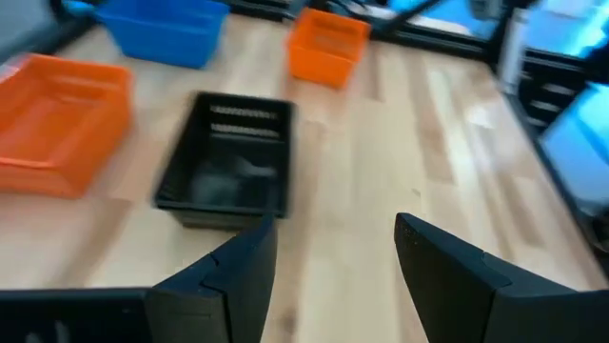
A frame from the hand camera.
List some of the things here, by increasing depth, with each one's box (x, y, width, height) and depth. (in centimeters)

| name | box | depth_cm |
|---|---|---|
| black plastic bin | [154, 92, 140, 137] | 34.6 |
| orange plastic bin | [0, 54, 130, 144] | 35.7 |
| blue plastic bin | [96, 0, 133, 69] | 42.6 |
| orange plastic bin | [287, 9, 83, 80] | 57.7 |

